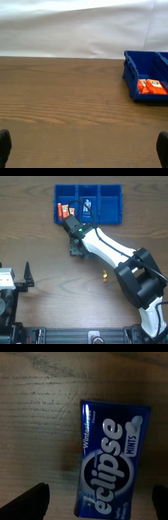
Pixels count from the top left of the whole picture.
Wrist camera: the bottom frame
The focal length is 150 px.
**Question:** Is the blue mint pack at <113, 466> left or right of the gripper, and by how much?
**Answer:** 0.6 cm right.

